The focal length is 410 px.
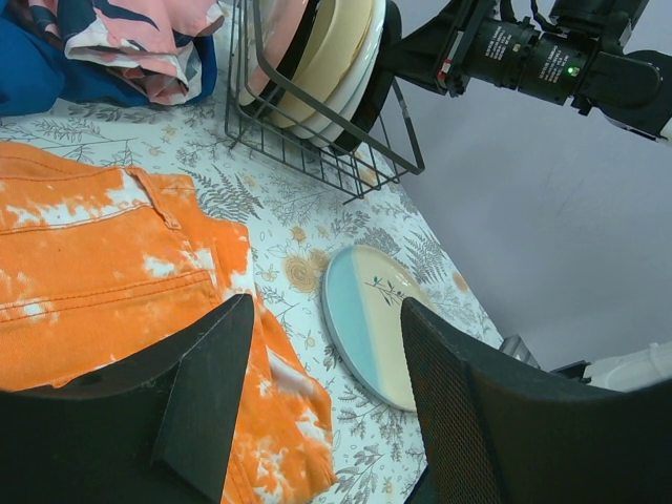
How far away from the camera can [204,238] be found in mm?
337

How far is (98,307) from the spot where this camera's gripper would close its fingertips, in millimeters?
168

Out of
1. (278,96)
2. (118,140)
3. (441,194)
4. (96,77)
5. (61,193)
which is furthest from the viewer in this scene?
(441,194)

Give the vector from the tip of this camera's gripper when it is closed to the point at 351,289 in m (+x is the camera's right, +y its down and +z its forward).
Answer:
(0.028, 0.020, 0.324)

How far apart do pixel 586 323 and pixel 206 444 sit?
0.723 metres

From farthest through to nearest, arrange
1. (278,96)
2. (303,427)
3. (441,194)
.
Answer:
(441,194) → (278,96) → (303,427)

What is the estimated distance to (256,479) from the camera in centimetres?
25.9

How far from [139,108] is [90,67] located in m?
0.074

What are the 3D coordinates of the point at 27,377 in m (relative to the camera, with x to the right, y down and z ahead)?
(-0.151, 0.061, 0.205)

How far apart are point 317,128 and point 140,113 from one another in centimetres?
19.3

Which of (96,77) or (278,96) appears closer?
(96,77)

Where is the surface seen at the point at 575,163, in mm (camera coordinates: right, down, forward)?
(381, -142, 625)

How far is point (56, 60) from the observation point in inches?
12.32

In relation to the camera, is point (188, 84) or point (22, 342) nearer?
point (22, 342)

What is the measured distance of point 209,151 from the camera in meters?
0.443

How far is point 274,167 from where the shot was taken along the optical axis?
51.0cm

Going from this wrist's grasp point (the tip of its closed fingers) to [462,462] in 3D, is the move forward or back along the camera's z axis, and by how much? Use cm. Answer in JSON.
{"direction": "back", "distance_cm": 7.2}

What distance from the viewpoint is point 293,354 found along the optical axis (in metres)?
0.353

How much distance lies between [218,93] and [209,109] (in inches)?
1.70

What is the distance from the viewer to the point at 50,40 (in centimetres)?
30.3

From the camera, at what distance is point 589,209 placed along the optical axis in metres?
0.627

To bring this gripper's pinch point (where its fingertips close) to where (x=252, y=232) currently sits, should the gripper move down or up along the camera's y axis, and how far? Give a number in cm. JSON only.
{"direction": "up", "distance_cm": 4.2}

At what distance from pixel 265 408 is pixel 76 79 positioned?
0.994 feet

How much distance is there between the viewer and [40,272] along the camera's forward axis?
0.232 m

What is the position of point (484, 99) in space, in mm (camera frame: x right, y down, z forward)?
(261, -261, 681)

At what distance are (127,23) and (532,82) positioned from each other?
0.367m

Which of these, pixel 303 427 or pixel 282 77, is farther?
pixel 282 77
